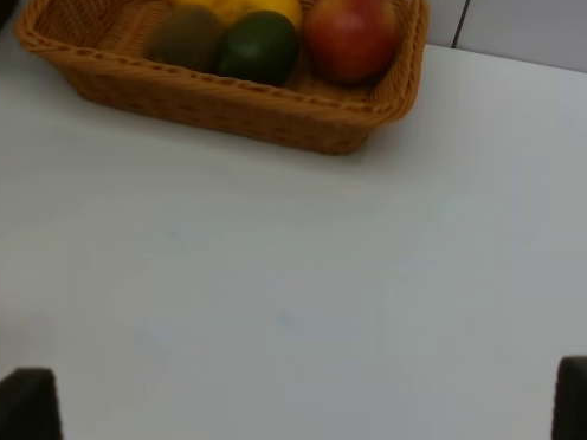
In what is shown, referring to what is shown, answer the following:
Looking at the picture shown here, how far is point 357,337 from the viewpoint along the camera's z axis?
45.0 cm

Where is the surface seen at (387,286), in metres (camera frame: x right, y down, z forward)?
(0.063, 0.045, 0.480)

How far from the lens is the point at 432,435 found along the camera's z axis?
411mm

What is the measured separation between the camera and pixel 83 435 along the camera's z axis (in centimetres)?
38.8

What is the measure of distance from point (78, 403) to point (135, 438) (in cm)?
3.9

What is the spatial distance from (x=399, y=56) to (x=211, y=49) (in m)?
0.15

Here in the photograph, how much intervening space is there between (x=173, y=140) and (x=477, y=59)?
306mm

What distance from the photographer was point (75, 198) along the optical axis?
0.50m

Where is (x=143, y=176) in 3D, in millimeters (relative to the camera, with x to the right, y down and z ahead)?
(-111, -32, 525)

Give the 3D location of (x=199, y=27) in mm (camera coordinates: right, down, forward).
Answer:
(-73, -150, 556)

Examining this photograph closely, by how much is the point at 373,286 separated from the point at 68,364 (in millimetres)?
199

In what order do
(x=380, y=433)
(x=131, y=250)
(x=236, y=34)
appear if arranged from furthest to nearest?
(x=236, y=34), (x=131, y=250), (x=380, y=433)

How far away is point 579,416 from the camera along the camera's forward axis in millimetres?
108

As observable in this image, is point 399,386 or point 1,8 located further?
point 1,8

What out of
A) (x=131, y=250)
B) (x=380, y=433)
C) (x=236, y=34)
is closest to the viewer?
(x=380, y=433)

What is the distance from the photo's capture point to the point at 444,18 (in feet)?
2.18

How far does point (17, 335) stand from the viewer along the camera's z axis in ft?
1.39

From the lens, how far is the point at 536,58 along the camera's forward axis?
678 mm

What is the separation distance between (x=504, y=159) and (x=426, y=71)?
123 mm

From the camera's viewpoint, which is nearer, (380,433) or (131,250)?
(380,433)

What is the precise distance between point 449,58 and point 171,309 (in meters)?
0.38

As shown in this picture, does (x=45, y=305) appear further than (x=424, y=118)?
No

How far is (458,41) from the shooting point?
0.68 m
